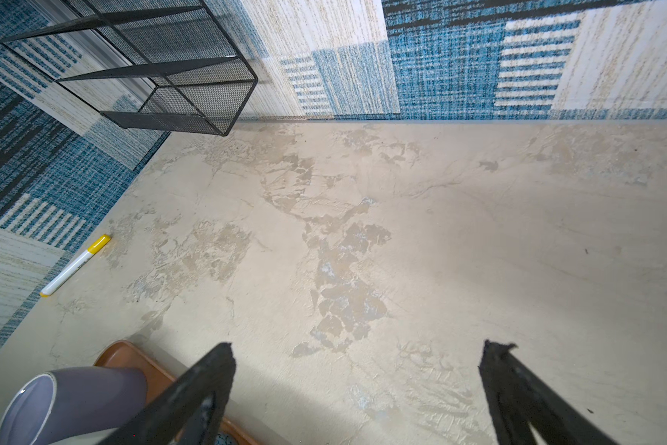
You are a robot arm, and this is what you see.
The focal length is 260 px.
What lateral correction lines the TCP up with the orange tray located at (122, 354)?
32.8 centimetres left
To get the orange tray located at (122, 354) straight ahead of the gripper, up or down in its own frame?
Down
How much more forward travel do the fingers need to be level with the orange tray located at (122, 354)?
Approximately 17.8 centimetres
